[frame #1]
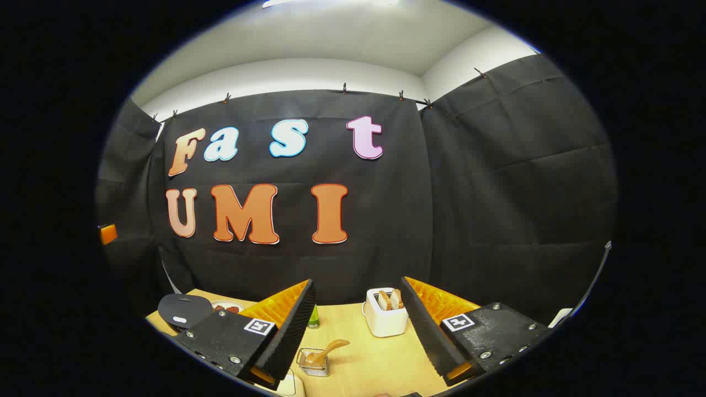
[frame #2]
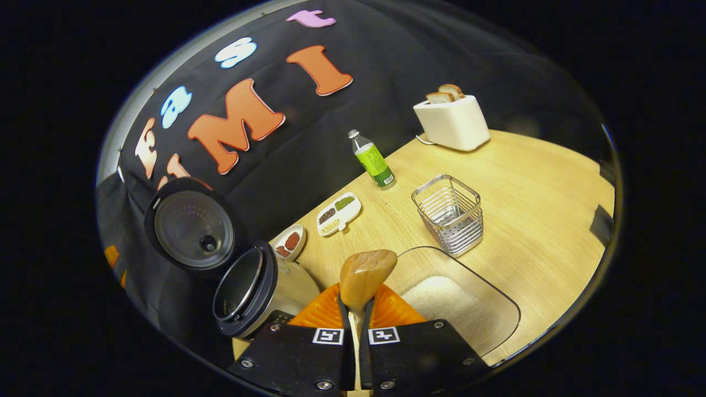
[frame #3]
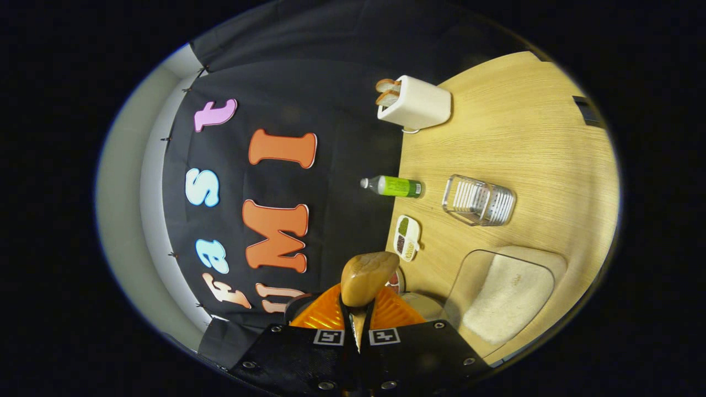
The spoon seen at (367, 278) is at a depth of 9.6 centimeters.
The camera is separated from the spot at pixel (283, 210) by 68.9 centimeters.
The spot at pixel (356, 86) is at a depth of 62.6 centimeters.
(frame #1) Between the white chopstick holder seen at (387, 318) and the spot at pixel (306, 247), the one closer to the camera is the white chopstick holder seen at (387, 318).
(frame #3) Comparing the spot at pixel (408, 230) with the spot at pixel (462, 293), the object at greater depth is the spot at pixel (408, 230).
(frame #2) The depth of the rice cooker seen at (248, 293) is 18.6 centimeters.
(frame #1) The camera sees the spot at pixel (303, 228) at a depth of 76.0 centimeters.
